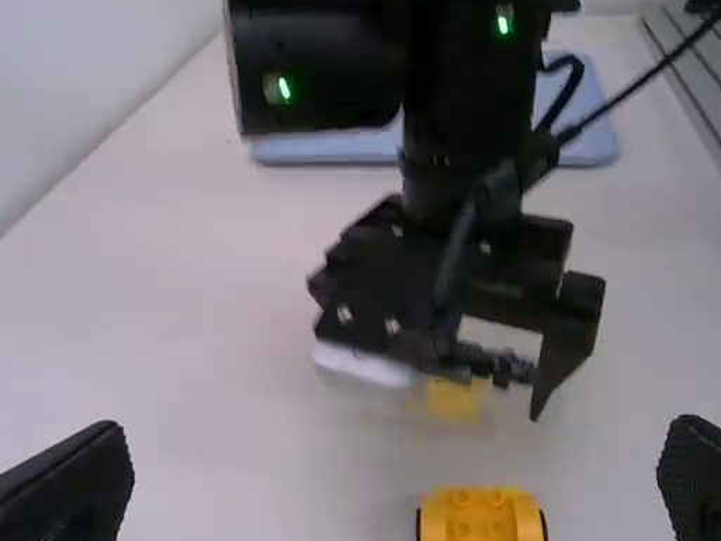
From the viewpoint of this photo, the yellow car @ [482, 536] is 25.4 cm away.
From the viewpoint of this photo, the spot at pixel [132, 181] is 58.4 cm away.
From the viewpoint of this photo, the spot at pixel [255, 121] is 19.4 cm away.
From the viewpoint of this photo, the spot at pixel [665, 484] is 9.3 cm away.
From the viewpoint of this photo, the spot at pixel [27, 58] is 57.1 cm away.
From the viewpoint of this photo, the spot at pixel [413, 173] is 24.0 cm away.
